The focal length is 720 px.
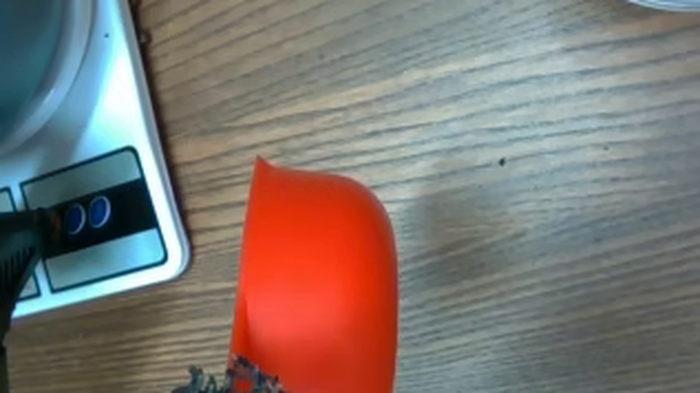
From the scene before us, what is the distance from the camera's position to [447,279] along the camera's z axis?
0.30 metres

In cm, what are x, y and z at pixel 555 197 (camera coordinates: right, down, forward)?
(7.8, 0.0, 29.0)

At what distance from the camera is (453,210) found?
30.0cm

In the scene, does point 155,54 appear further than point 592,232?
Yes

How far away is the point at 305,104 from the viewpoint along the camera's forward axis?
315 mm

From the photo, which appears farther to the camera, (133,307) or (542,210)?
(133,307)

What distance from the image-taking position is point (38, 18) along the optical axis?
0.878 ft

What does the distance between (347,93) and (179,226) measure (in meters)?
0.10

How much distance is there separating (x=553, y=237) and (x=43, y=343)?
0.25 m

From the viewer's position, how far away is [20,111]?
0.29m

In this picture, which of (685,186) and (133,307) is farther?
(133,307)

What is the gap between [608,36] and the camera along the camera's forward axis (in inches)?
11.20

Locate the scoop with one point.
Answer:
(319,290)

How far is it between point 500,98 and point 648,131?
0.05 metres

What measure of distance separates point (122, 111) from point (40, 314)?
4.69 inches

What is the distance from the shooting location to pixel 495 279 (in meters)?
0.30

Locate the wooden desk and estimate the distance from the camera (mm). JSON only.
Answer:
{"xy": [619, 257], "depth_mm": 285}

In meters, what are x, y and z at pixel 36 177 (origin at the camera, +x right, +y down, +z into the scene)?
(-0.149, -0.009, 0.326)

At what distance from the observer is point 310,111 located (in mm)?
315
